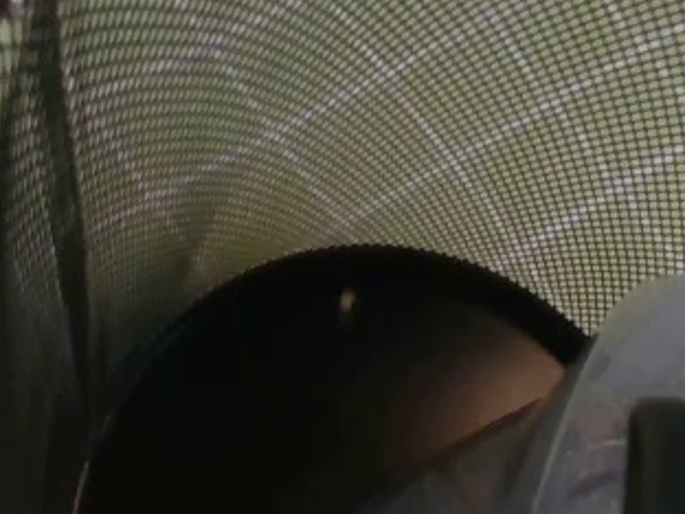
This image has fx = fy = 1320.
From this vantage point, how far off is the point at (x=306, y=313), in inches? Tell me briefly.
Along the camera's viewing axis, the point at (x=306, y=313) is 16.2 in out.
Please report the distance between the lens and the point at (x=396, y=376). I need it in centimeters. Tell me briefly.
Looking through the camera, the point at (x=396, y=376) is about 40.8 cm away.
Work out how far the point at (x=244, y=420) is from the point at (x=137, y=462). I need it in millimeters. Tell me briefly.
Going straight from the point at (x=244, y=420) to the point at (x=137, y=462) covers 32 mm.
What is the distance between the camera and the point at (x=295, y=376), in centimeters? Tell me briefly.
The estimated depth of the point at (x=295, y=376) from the camera is 40.2 cm.
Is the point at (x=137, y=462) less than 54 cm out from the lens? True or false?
True
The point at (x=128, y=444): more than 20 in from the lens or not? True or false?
False
